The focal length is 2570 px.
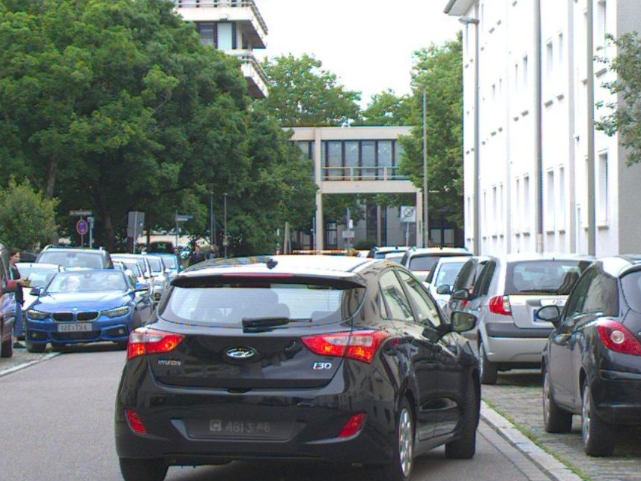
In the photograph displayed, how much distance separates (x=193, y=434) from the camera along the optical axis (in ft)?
49.6

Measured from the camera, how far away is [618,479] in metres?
16.5

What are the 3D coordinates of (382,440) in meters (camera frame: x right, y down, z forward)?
(0.36, 1.16, 14.99)

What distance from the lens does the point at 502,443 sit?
19.6 metres

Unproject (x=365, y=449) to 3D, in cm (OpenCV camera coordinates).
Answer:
(27, 122, 1507)

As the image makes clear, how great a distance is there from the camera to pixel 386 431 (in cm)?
1500

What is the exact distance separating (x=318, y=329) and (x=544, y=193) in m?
52.7

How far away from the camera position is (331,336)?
15.1m

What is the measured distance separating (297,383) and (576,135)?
154 feet

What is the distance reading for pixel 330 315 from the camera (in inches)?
603

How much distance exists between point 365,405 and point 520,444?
4.97 metres

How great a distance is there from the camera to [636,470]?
57.0 ft

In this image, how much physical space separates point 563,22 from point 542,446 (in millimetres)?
45170

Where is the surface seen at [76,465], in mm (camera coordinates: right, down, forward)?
(-1701, 1556, 17847)

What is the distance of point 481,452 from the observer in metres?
17.9

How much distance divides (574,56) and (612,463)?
45789mm

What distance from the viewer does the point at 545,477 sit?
1691cm
